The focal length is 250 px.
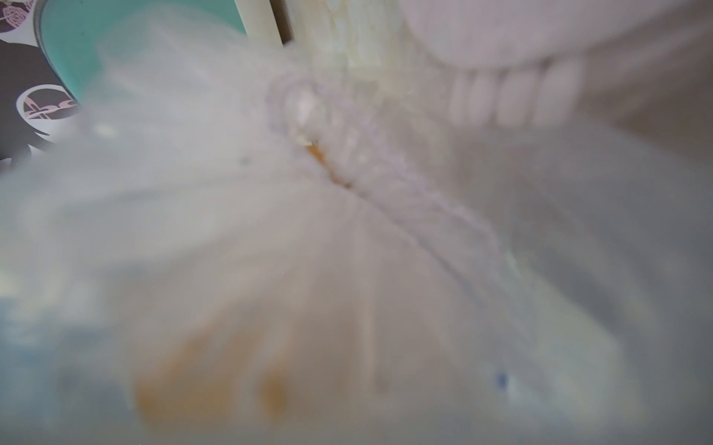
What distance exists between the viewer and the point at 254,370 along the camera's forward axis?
0.254 ft

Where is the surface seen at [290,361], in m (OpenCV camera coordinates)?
(-0.018, 0.044, 0.080)

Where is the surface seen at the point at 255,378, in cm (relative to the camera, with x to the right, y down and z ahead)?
(-2.8, 4.7, 7.6)

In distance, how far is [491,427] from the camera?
6.1 centimetres

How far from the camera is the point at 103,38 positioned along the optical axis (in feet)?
0.602

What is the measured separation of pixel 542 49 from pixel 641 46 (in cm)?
1.6

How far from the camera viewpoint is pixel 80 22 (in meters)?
0.175

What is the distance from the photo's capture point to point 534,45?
5.7 centimetres

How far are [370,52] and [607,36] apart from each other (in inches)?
3.72

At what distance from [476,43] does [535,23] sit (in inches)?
0.62

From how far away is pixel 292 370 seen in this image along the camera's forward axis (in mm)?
78

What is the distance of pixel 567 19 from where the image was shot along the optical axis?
51 mm

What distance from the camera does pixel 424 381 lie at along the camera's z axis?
69 mm

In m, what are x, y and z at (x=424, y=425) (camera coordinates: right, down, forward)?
(0.020, 0.051, 0.065)

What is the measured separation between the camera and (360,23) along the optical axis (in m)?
0.120
